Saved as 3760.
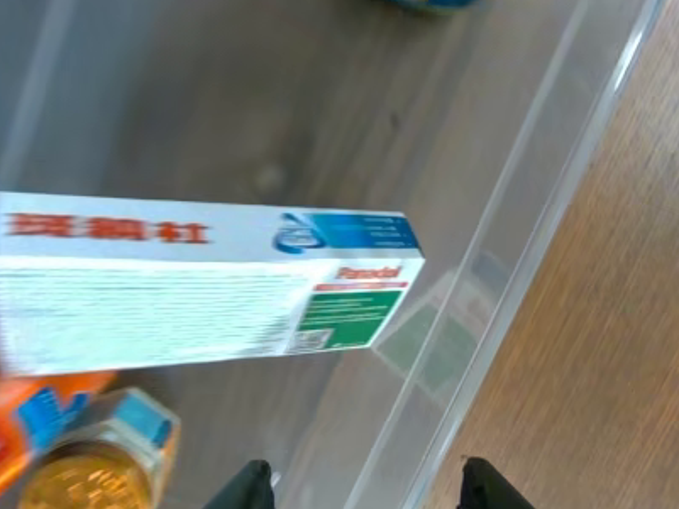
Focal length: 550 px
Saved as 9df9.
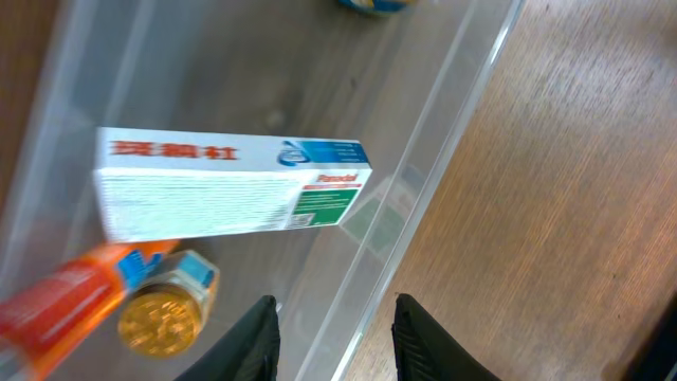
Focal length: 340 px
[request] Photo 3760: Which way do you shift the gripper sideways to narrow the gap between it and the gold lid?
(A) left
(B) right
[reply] (A)
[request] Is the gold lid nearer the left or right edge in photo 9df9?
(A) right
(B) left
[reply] (B)
